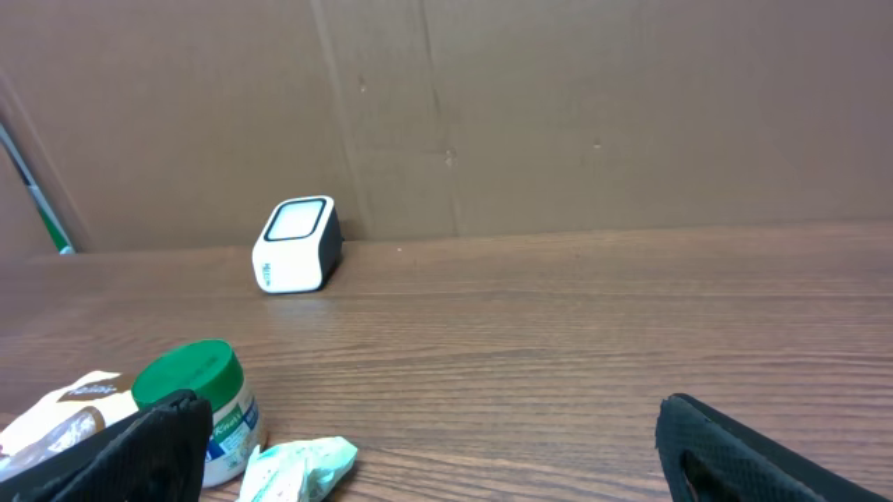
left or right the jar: left
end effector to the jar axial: 176 mm
